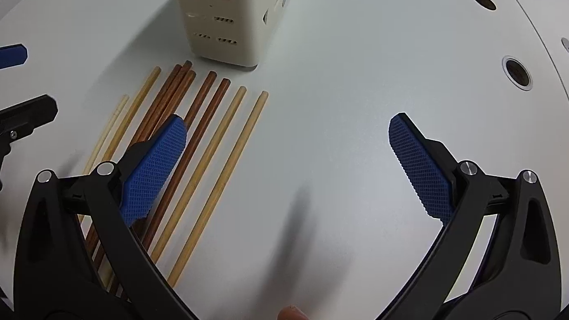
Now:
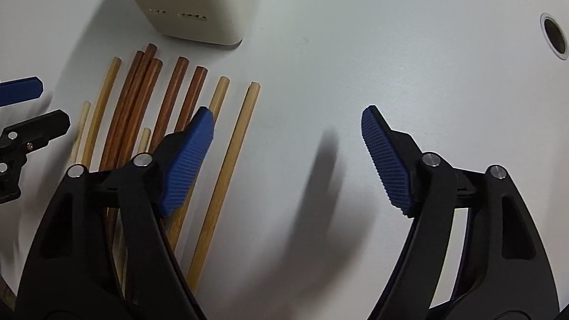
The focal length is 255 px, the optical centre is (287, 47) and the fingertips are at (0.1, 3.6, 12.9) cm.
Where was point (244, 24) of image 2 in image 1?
[260, 54]
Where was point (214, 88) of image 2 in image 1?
[234, 94]
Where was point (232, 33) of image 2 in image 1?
[252, 58]
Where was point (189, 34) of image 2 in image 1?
[218, 56]
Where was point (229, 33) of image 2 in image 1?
[250, 57]
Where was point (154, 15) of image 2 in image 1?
[195, 38]
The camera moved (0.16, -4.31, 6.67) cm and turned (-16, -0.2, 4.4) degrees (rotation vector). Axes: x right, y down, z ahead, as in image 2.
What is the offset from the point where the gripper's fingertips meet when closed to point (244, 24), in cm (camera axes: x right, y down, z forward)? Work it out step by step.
Same point in image 1: (260, 54)
Lens distortion: small
Corrected for the turn = (260, 54) rotated by (16, 0.2, -4.4) degrees = (258, -16)
Shift in y = -16 - 24 = -40 px
Pixels from centre = -16 - 47 = -63 px
Depth = (focal length * move down - pixels from centre * move ahead) / shift = (255 * (-4.31) - (-63) * 6.67) / (-40) = (-1099.05 - (-420.21)) / (-40) = -678.84 / (-40) = 17.0 cm
Right of the camera = (x - centre x) * depth / focal length = (244 - 287) * 17.0 / 255 = -2.9 cm
Down from the camera = (y - centre y) * depth / focal length = (24 - 47) * 17.0 / 255 = -1.5 cm
From the fingertips = (right, down, depth) - fingertips = (-2.9, -1.5, 17.0) - (0.1, 3.6, 12.9) = (-3.0, -5.1, 4.1) cm
Would closing now pinch that exact spot? no
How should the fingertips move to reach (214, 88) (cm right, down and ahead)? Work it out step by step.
Same point in image 1: (234, 94)
Lens distortion: small
Corrected for the turn = (234, 94) rotated by (16, 0.2, -4.4) degrees = (237, 26)
Shift in y = 26 - 88 = -62 px
Pixels from centre = 26 - 47 = -21 px
Depth = (focal length * move down - pixels from centre * move ahead) / shift = (255 * (-4.31) - (-21) * 6.67) / (-62) = (-1099.05 - (-140.07)) / (-62) = -958.98 / (-62) = 15.5 cm
Right of the camera ~ -4.7 cm
Down from the camera ~ 2.6 cm
From the fingertips = (right, down, depth) - fingertips = (-4.7, 2.6, 15.5) - (0.1, 3.6, 12.9) = (-4.8, -1.0, 2.6) cm
Would closing now pinch that exact spot? no
